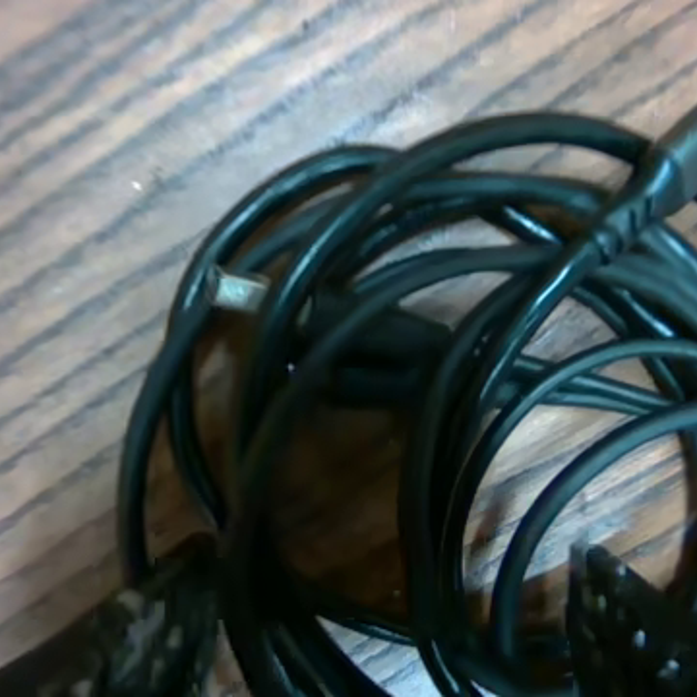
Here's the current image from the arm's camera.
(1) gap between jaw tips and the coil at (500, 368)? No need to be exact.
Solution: Roughly 3 centimetres.
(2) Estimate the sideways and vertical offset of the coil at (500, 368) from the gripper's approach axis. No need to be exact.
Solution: 2 centimetres right, 3 centimetres up.
